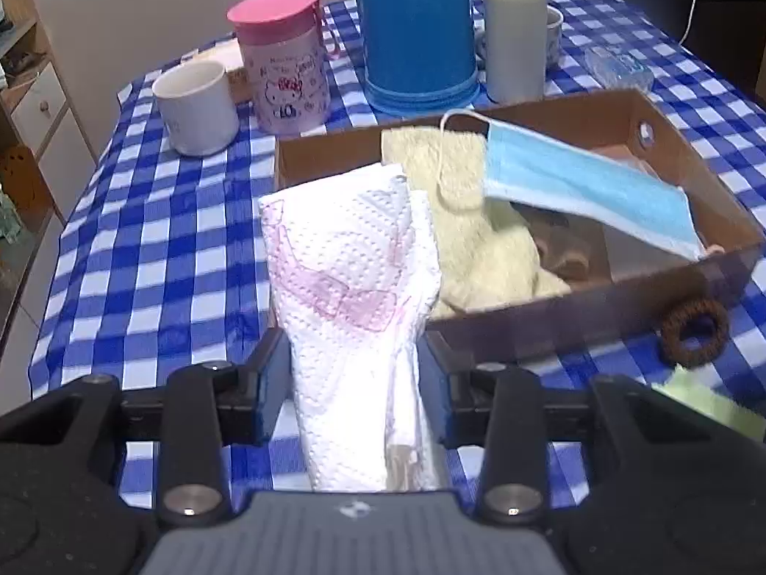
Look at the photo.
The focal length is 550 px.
**To shrink the gap between the blue face mask and the white mug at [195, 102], which way in the picture should the blue face mask be slid, right or left?**
left

**Which direction, right or left, would you tug the white mug to get it farther from the middle of the image?**
left

